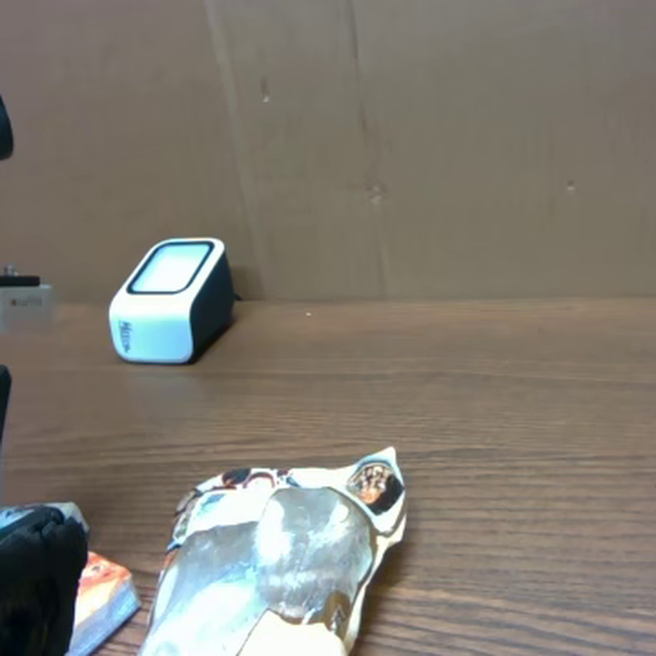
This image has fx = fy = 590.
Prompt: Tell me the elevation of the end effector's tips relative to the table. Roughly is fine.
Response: 18cm

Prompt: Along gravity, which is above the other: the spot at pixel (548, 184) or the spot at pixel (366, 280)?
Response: the spot at pixel (548, 184)

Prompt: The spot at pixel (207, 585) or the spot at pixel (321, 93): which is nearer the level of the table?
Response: the spot at pixel (207, 585)

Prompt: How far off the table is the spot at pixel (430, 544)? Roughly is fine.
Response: 0cm

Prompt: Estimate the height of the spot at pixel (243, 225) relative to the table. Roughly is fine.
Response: 9cm

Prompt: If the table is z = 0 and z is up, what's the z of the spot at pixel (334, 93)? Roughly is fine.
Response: 22cm

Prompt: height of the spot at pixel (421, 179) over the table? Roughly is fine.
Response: 13cm

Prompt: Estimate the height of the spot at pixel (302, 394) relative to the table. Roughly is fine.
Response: 0cm

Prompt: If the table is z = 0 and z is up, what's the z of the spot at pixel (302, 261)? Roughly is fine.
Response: 4cm

